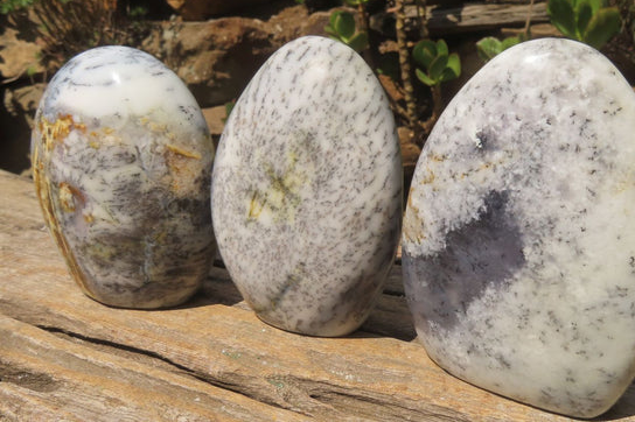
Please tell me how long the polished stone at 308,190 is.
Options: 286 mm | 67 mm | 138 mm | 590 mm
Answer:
138 mm
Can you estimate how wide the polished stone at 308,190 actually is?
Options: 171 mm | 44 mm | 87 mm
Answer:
87 mm
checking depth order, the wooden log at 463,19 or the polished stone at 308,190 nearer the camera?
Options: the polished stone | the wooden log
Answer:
the polished stone
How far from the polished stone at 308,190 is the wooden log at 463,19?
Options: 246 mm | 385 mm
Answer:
385 mm
